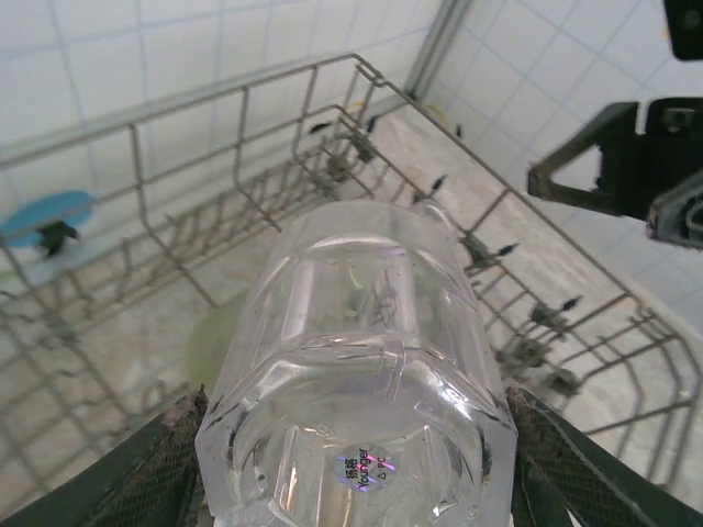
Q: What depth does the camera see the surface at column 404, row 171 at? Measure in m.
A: 0.641 metres
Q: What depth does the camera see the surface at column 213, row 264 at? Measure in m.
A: 0.461 metres
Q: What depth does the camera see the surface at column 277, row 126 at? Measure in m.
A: 0.532 metres
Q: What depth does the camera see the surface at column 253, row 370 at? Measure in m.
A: 0.080 metres
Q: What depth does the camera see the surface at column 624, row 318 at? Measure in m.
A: 0.607 metres
